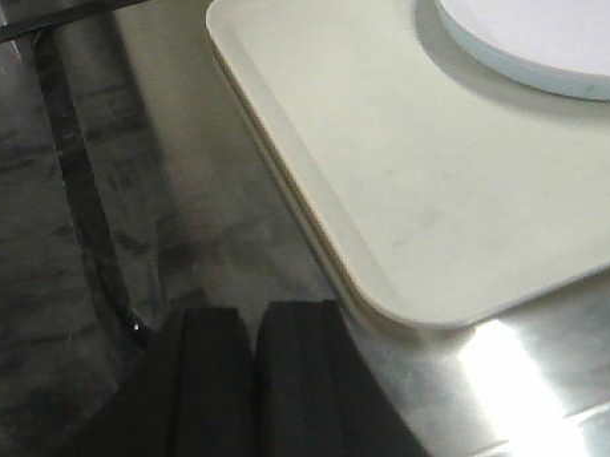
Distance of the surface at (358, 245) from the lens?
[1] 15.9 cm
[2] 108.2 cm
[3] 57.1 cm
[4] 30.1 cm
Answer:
[4]
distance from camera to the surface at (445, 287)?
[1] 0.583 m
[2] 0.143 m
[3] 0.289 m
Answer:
[3]
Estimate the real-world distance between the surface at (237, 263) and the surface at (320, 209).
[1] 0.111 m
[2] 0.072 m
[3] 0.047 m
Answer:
[3]
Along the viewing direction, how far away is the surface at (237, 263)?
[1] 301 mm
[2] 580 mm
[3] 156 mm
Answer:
[1]
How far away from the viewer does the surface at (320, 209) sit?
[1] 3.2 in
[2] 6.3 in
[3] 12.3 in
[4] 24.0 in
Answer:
[3]
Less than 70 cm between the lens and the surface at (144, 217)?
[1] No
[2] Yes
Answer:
[2]
